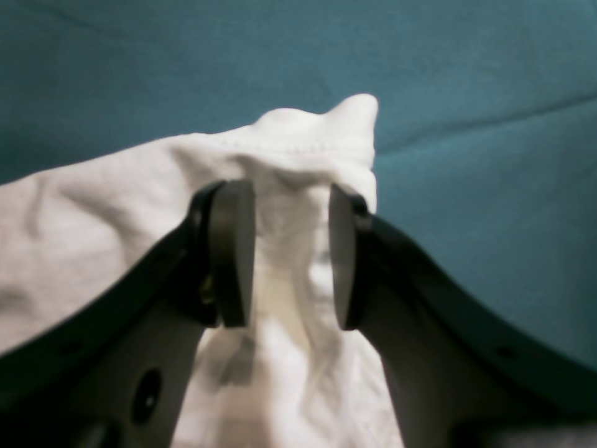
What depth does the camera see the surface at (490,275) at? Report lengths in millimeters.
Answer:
201 mm
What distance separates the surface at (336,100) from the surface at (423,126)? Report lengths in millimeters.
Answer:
54 mm
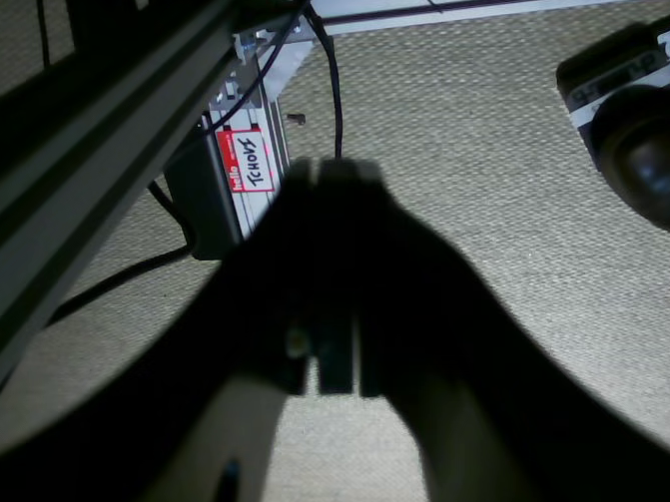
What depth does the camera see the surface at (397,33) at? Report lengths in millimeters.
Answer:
533 mm
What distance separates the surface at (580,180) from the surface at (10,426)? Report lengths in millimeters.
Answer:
1056 mm
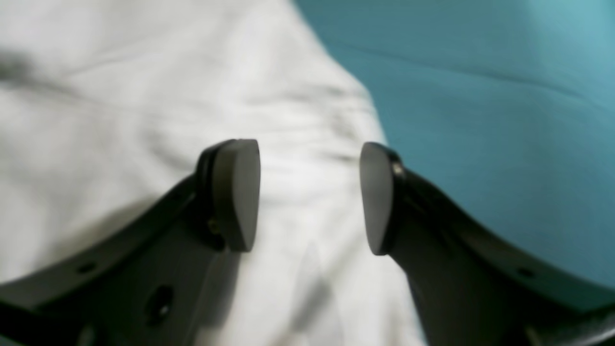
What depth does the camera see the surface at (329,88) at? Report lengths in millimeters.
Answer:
188 mm
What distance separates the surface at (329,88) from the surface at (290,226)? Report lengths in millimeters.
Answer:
100 mm
